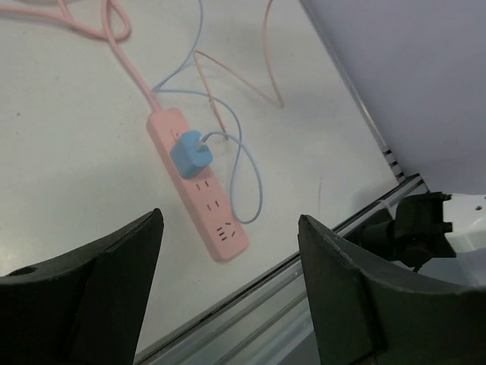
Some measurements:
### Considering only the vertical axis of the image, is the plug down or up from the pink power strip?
up

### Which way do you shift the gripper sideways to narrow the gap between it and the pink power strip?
left

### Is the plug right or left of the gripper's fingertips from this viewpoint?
left

